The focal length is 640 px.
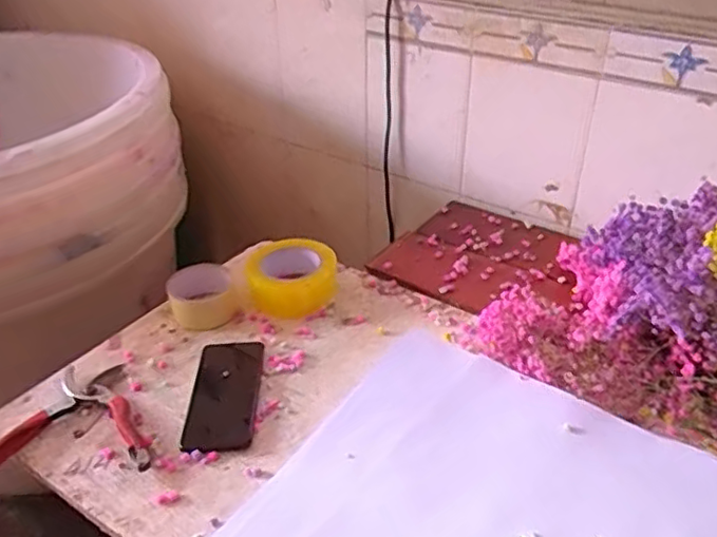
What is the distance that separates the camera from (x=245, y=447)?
68.7 cm

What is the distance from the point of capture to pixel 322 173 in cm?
132.9

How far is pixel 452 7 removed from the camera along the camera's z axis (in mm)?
1000

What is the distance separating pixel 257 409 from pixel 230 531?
16.0 cm

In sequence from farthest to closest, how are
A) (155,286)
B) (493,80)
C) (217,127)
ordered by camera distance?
(217,127), (155,286), (493,80)

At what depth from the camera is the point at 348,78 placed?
1186mm

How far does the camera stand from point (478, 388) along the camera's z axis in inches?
28.28

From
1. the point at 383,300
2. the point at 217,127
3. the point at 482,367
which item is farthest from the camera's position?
the point at 217,127

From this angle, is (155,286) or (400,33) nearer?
(400,33)

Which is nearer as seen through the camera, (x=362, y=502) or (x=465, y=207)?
(x=362, y=502)

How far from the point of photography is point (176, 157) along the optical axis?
3.934 feet

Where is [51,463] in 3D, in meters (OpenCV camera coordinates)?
(-0.320, 0.204, 0.679)

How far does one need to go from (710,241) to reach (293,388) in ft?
1.65

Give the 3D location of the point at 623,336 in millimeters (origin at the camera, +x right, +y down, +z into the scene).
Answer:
(300, 76, 716)

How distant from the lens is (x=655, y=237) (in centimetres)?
77.4

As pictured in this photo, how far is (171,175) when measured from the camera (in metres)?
1.18

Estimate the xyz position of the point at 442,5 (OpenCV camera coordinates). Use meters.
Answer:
(0.132, -0.407, 1.009)

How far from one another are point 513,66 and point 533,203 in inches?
8.69

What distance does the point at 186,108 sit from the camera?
138.5 cm

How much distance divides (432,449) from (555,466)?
0.404 feet

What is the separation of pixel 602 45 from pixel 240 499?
74.3 centimetres

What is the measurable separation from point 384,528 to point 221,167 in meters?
1.02

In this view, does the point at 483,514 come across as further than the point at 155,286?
No
